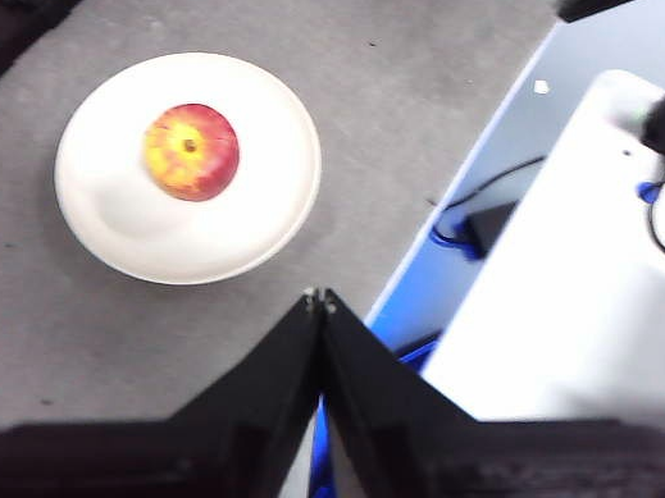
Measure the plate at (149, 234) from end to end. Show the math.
Actual size ≈ 20.4 cm
Edge pixels: (55, 168), (320, 168)
Size in pixels = 320 - 55 = 265 px
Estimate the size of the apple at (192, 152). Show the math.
Actual size ≈ 7.4 cm
Edge pixels: (158, 118), (226, 185)
Size in pixels = √((226 - 158)² + (185 - 118)²) = 95 px
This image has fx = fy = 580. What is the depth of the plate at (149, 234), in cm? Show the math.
Depth = focal length · actual size / size in pixels = 580 · 20.4 / 265 = 44.6 cm
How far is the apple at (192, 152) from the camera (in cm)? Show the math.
Depth = focal length · actual size / size in pixels = 580 · 7.4 / 95 = 45.2 cm
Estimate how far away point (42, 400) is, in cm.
40.4
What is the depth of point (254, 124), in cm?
49.0
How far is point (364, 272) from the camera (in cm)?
44.6
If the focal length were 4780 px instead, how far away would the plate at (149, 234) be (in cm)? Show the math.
Depth = focal length · actual size / size in pixels = 4780 · 20.4 / 265 = 368.0 cm
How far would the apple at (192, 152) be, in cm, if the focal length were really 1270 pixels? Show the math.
Depth = focal length · actual size / size in pixels = 1270 · 7.4 / 95 = 98.9 cm
